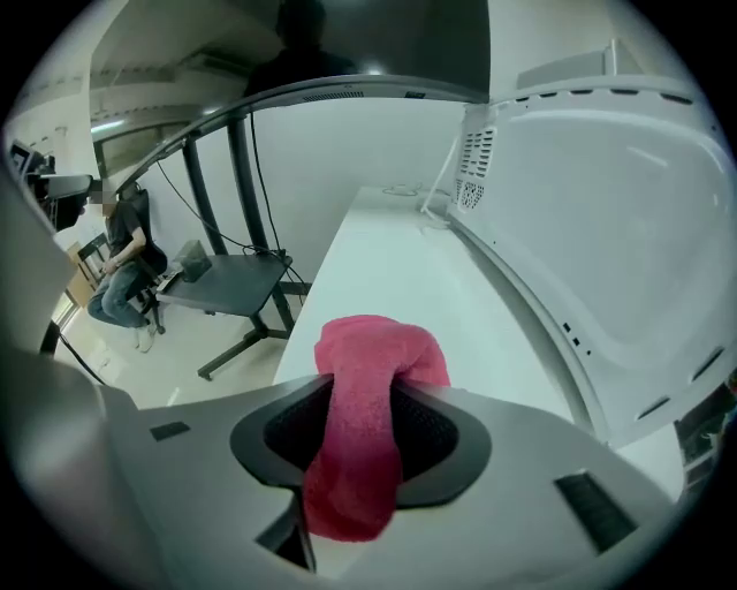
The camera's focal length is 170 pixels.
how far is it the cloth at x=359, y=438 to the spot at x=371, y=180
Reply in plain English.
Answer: The distance from the cloth at x=359, y=438 to the spot at x=371, y=180 is 90.6 cm.
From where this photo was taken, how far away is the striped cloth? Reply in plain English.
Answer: This image doesn't seem to have a striped cloth in it.
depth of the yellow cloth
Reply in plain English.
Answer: I can't spot any yellow cloth.
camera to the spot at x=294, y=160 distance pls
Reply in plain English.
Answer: The spot at x=294, y=160 sits 68.3 cm from the camera.
